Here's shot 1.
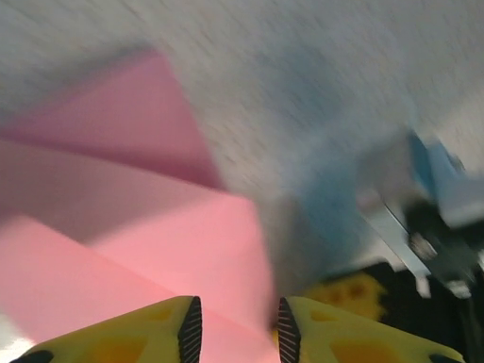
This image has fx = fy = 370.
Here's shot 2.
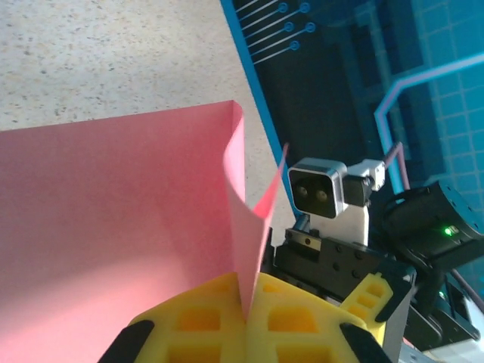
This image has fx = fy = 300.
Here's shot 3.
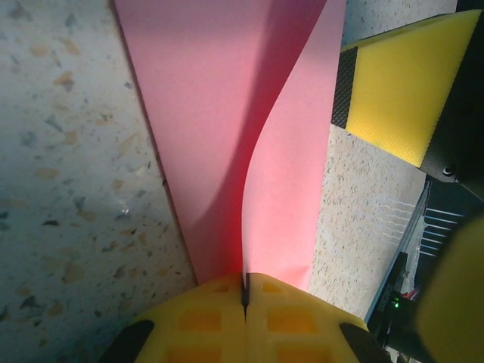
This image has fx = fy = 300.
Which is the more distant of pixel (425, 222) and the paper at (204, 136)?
pixel (425, 222)
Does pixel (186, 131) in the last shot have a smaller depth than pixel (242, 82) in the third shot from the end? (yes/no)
Yes.
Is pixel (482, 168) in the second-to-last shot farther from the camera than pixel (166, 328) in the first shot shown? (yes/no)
Yes.
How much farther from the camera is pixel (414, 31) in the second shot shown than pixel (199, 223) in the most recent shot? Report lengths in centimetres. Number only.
42.3
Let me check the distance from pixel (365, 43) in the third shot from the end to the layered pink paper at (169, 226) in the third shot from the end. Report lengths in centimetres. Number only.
16.2
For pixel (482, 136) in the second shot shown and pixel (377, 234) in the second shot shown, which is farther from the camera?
pixel (482, 136) in the second shot shown
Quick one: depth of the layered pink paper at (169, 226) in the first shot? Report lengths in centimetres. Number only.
15.4
